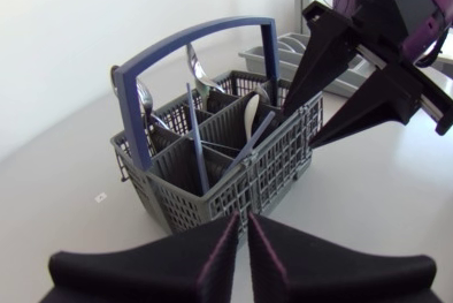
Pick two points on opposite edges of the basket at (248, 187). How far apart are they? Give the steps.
True size ≈ 17.9 cm
Edge pixels: (180, 96), (279, 201)
Size in pixels = √((279 - 180)² + (201 - 96)²) = 144 px
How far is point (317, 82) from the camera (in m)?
0.201
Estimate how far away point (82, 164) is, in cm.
42.6
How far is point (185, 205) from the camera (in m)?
0.204
